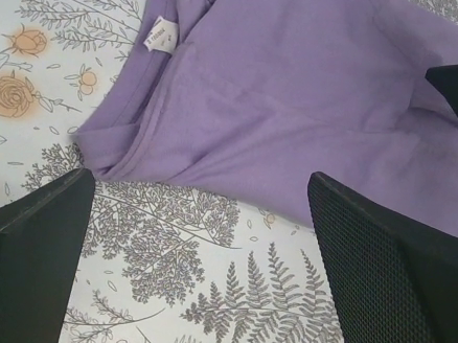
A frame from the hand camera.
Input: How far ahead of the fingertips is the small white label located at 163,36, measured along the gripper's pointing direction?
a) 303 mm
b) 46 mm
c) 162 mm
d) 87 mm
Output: c
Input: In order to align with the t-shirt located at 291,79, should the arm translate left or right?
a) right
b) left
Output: a
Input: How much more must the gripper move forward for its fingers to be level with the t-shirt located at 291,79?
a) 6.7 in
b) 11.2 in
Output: a
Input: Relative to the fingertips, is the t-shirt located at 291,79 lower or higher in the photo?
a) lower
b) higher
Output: b
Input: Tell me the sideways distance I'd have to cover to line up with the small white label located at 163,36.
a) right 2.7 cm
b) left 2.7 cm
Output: b
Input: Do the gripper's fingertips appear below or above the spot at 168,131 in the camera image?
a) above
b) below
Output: b
